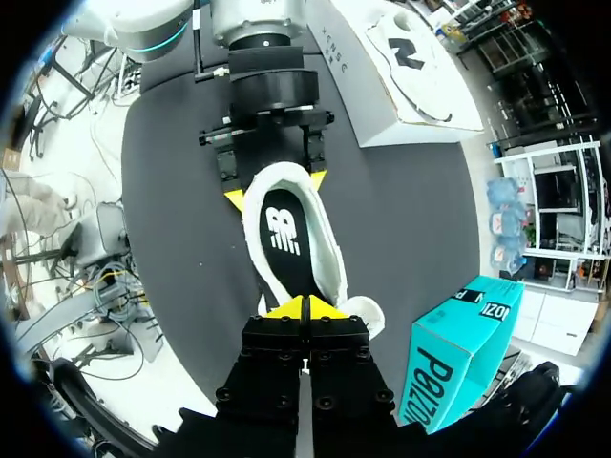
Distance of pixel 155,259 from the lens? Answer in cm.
~22.7 cm

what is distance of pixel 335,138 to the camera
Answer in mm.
~287 mm

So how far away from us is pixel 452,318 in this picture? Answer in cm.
~28.5 cm

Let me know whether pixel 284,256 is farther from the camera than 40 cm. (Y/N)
N

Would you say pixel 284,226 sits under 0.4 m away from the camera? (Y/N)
Y

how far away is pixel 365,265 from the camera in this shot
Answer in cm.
~30.0 cm

